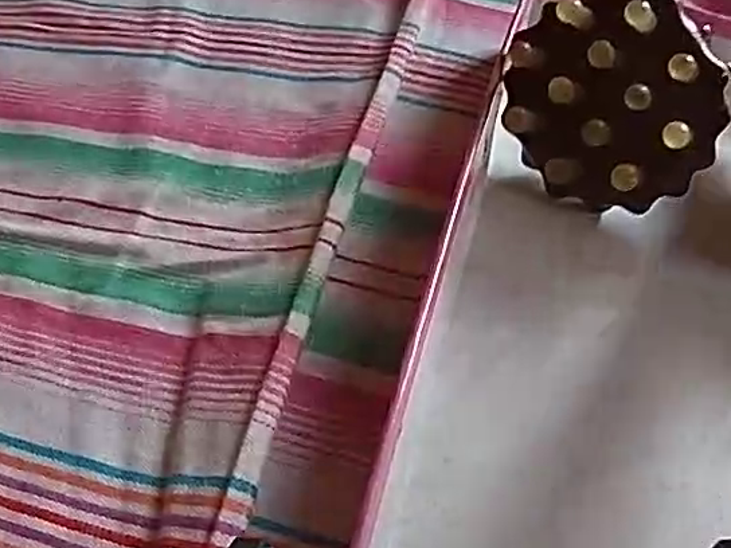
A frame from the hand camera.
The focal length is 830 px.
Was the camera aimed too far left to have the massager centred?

yes

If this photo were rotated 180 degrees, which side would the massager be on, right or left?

left

